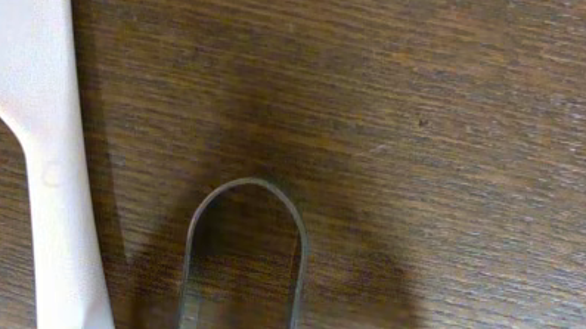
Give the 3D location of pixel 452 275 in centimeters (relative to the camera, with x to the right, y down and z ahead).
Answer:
(3.5, 2.4, 10.5)

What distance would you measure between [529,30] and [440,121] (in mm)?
26

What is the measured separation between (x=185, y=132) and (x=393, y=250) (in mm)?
51

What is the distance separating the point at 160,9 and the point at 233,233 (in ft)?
0.162

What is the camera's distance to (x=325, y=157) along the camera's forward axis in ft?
0.337

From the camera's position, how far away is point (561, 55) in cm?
10.4

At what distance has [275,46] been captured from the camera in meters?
0.101

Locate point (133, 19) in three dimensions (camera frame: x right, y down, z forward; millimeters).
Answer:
(-33, -30, 100)

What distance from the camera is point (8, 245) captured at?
0.101 meters

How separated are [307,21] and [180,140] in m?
0.036

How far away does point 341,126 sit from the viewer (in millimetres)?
102

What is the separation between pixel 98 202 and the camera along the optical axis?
0.331 ft

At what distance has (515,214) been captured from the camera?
4.13 inches

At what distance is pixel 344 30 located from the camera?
10.2 cm

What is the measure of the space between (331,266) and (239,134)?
0.113 feet

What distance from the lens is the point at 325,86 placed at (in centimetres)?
10.2

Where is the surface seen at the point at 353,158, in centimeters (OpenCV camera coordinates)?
(1.3, -0.1, 10.3)

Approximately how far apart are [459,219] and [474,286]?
0.015 m
